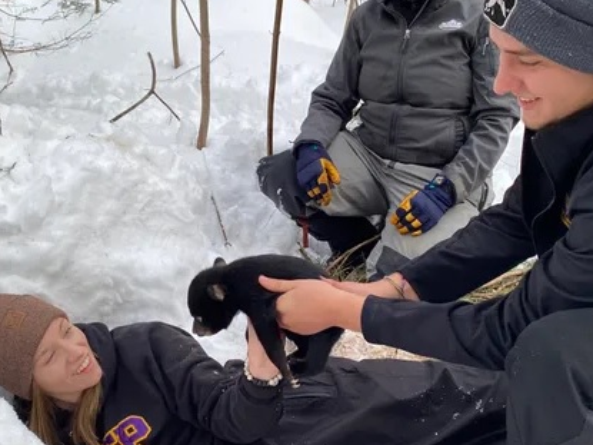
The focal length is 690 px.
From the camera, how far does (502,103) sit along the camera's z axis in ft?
9.51

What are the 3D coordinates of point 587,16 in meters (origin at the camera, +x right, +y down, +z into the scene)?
(0.49, -0.35, 1.15)

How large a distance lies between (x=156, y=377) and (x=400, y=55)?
67.6 inches

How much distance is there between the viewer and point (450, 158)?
301cm

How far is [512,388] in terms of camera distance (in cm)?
132

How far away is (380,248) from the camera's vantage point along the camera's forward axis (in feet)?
9.91

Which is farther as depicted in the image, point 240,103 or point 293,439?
point 240,103

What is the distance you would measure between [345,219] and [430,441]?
4.94ft

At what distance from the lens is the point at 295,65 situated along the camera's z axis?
4.34 m

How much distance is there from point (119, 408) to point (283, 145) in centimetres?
206

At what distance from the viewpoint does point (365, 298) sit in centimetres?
157

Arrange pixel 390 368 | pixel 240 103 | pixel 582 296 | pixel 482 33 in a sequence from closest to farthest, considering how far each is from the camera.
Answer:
pixel 582 296 → pixel 390 368 → pixel 482 33 → pixel 240 103

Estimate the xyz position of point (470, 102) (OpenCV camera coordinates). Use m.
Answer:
(0.76, -0.52, 2.98)

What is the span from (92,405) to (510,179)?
282 centimetres

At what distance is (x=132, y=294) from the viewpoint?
2.43m

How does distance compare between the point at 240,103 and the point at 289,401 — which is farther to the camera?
the point at 240,103

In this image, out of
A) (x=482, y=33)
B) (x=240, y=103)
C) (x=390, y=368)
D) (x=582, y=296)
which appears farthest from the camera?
(x=240, y=103)

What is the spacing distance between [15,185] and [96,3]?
2.67 metres

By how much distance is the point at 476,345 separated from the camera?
1.44 meters

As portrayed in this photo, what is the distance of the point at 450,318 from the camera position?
58.3 inches

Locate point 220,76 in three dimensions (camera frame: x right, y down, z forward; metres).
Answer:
(-0.45, -0.87, 4.07)

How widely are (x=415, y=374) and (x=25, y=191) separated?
52.0 inches

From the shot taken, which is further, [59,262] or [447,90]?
[447,90]
